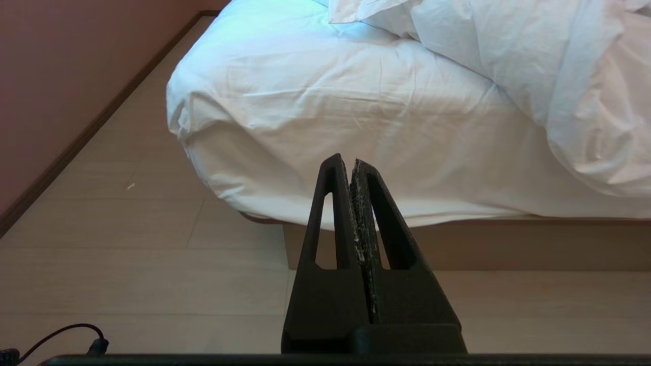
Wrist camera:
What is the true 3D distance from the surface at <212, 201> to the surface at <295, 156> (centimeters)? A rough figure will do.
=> 63 centimeters
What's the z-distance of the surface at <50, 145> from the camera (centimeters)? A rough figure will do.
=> About 116 centimeters.
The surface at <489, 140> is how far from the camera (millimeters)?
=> Maybe 541 millimeters.
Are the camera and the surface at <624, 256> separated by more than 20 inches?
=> yes
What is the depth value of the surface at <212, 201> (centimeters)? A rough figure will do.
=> About 109 centimeters.
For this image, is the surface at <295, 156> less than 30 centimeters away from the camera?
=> no
